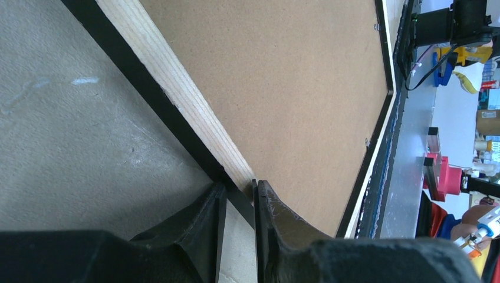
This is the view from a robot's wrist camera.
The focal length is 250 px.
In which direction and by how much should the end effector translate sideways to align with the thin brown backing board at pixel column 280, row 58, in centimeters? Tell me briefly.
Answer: 2.7 centimetres right, more or less.
